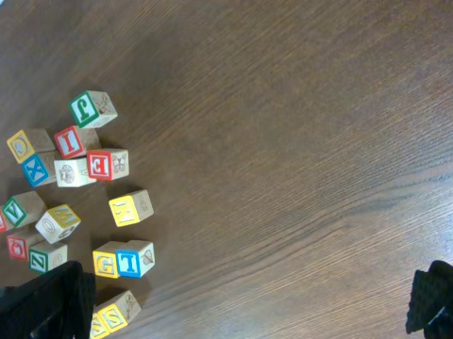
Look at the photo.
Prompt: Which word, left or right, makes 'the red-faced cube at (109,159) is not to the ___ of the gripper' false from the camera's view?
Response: Left.

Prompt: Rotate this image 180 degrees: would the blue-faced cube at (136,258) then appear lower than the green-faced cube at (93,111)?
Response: No.

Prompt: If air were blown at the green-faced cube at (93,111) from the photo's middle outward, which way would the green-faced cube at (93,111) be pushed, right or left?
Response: Left.

